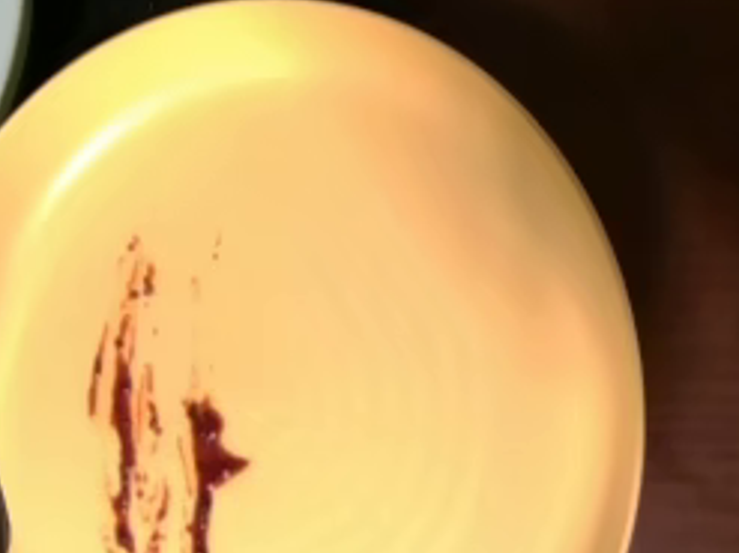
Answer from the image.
is point <133, 264> further away than 110mm from cam
Answer yes or no.
Yes.

Point <342, 246> to point <608, 491>, how far?
83mm.

Depth reading at point <608, 491>?
200mm.

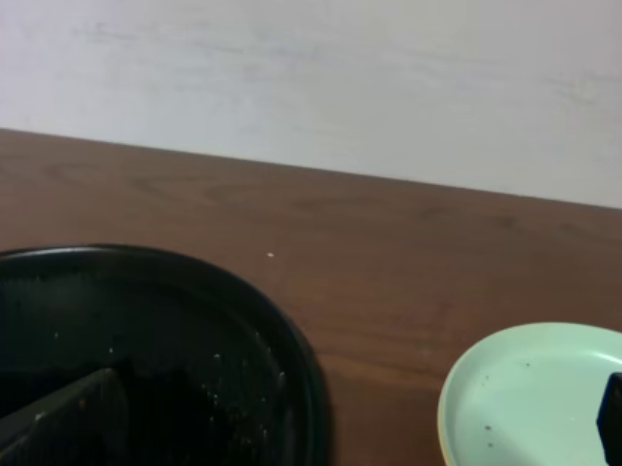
is point <153, 64> further away than 1000mm from cam
Answer yes or no.
No.

Point <17, 383> to point <556, 48>, how far?
565mm.

Depth reading at point <556, 48>?
498mm.

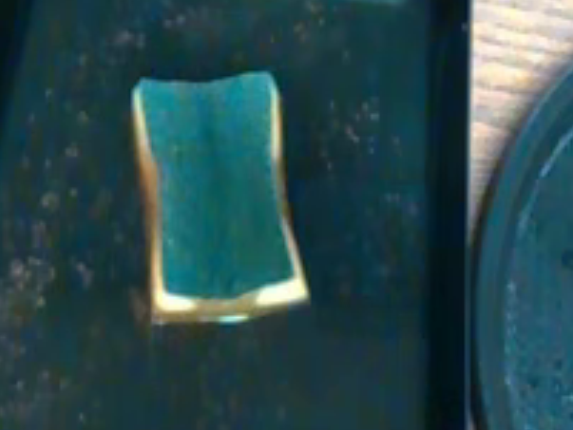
is point <203, 411> further away than 470mm from cam
Answer yes or no.
No.

Point <531, 337> to point <423, 229>, how far?
59mm.

Depth reading at point <195, 337>?
336mm.

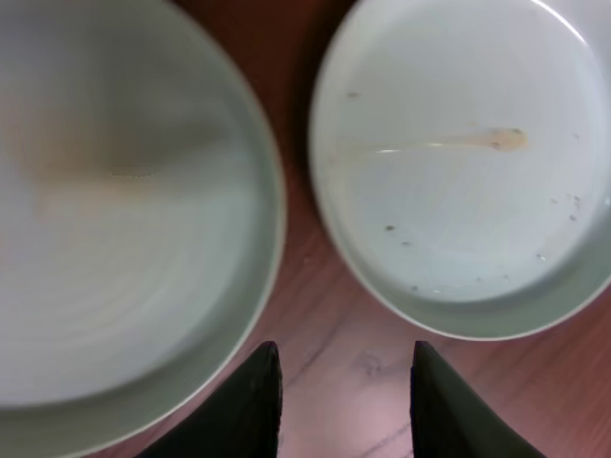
is point <66, 48> further away than 71mm from cam
Answer yes or no.
Yes.

Point <481, 244> to point <322, 98>, how far?
109mm.

Depth reading at point <288, 79>?
186mm.

